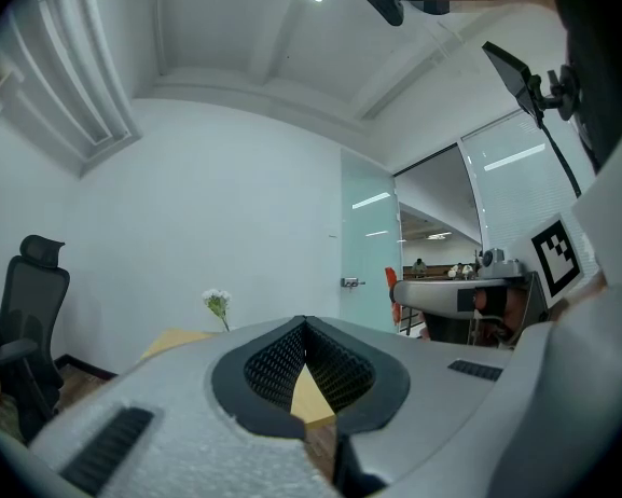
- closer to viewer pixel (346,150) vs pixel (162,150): pixel (162,150)
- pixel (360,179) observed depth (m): 1.62
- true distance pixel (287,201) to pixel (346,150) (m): 0.94
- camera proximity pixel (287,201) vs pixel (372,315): pixel (287,201)
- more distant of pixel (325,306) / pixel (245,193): pixel (325,306)
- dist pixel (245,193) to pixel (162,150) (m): 0.82
